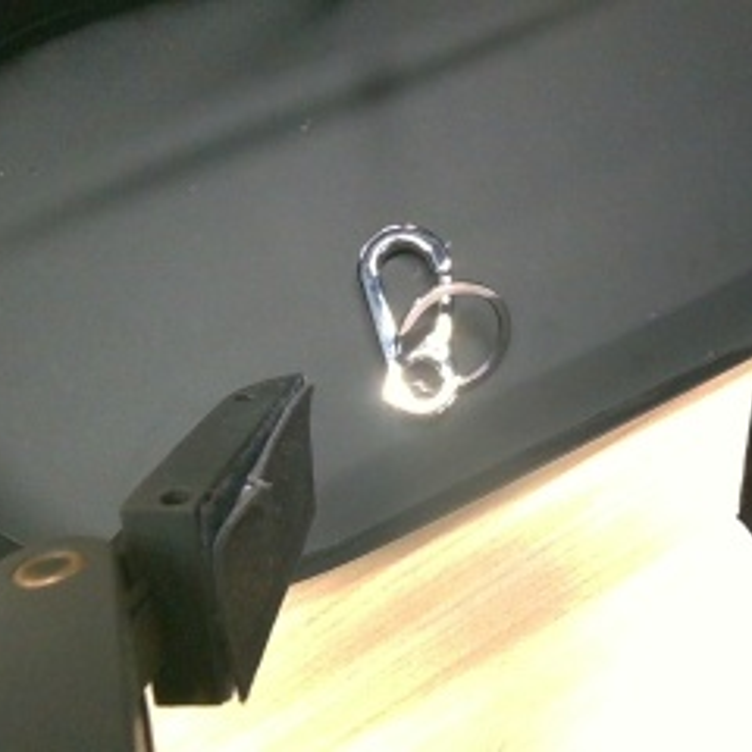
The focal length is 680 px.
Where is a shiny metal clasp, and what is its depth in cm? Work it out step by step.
Location: (424, 383)
Edge pixels: (420, 230), (453, 396)
Size in pixels = sqrt((453 - 420)^2 + (396 - 230)^2) = 169 px
Actual size: about 4.4 cm
Depth = focal length * actual size / size in pixels = 680 * 4.4 / 169 = 17.7 cm
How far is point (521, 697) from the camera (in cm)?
16.6
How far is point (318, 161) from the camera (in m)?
0.176
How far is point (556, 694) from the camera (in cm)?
16.7
